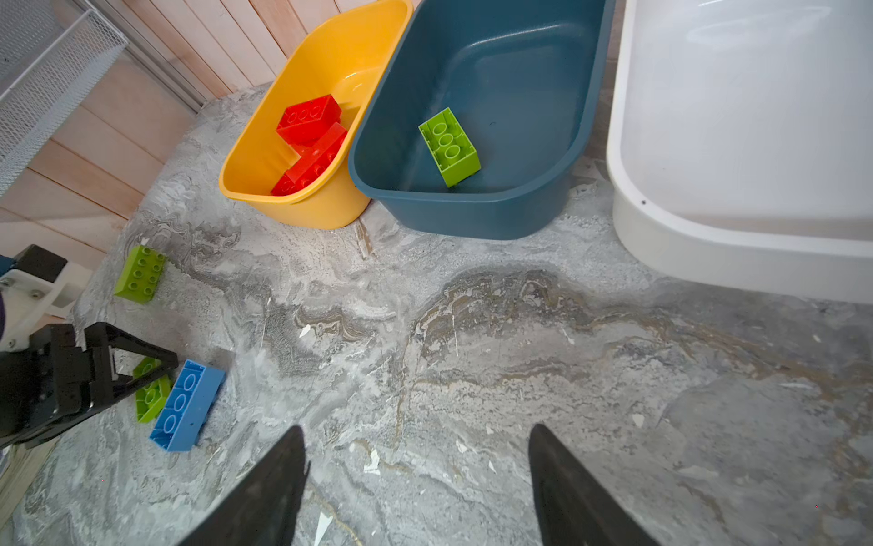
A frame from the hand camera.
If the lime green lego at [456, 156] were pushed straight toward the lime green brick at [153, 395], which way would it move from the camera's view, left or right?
left

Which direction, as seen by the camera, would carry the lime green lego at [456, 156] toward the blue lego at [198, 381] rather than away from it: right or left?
left

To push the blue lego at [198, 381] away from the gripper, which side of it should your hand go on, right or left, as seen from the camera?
right

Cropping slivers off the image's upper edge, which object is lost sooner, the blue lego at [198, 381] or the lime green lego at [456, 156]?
the lime green lego

